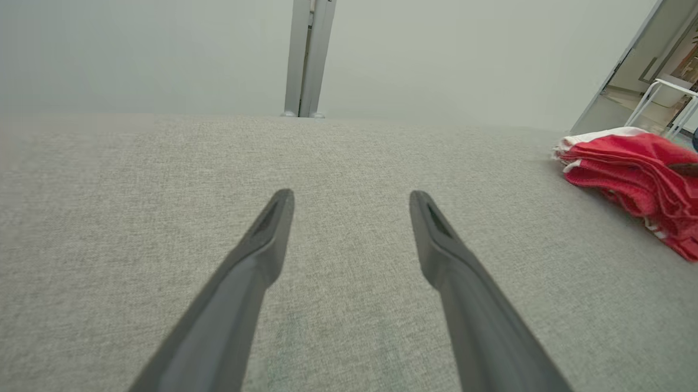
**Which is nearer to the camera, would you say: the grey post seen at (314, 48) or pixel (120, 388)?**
That would be pixel (120, 388).

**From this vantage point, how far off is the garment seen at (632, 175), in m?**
I'd estimate 0.299 meters.

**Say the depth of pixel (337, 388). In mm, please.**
128 millimeters or so.

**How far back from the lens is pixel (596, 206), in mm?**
Pixel (596, 206) sits about 315 millimeters away.

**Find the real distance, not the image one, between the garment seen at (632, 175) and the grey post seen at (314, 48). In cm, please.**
The distance is about 53.6 centimeters.

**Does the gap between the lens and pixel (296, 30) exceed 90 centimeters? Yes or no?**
no

